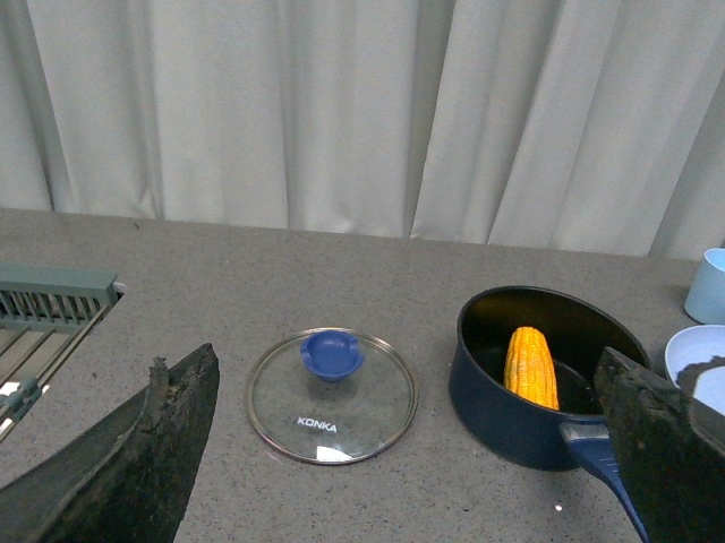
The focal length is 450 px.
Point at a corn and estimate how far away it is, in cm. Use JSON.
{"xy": [529, 378], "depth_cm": 41.0}
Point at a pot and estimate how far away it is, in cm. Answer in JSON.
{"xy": [535, 436], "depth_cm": 36.7}
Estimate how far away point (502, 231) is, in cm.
71.9
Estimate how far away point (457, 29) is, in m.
0.55
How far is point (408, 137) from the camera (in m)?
0.64
